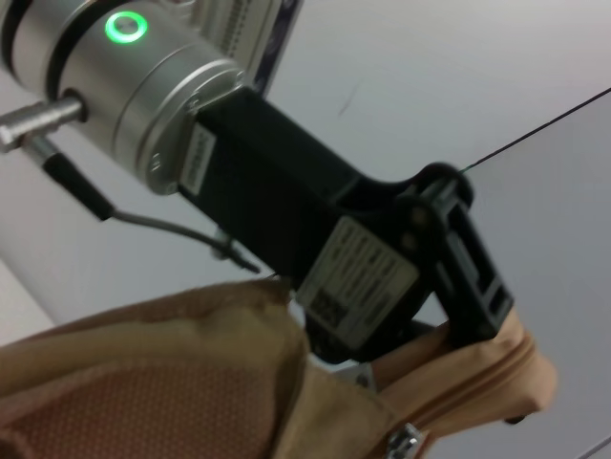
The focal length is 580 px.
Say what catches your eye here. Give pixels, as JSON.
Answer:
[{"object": "bag", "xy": [144, 382]}, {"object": "tan zipper", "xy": [478, 378]}, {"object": "silver slider", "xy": [405, 442]}]

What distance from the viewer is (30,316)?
25.48 inches

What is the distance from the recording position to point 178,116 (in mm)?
188

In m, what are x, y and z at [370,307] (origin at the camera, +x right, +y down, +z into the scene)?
(0.020, 0.026, 0.198)

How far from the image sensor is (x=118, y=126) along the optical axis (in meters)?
0.189

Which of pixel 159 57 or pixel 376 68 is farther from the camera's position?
pixel 376 68

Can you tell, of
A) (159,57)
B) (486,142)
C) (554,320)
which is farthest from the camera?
(486,142)

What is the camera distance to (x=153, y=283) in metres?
0.722

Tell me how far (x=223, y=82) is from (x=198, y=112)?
0.014 meters

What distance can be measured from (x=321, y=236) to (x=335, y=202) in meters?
0.014

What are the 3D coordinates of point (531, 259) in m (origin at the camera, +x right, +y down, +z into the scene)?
(0.245, 0.032, 0.649)

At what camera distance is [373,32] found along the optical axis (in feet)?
2.258

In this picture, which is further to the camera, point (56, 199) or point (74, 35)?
point (56, 199)

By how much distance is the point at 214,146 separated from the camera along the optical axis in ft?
0.647

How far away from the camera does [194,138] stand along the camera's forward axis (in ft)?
0.653

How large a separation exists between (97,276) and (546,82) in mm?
636

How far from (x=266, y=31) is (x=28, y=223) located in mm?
489

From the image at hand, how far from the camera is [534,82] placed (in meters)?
0.786
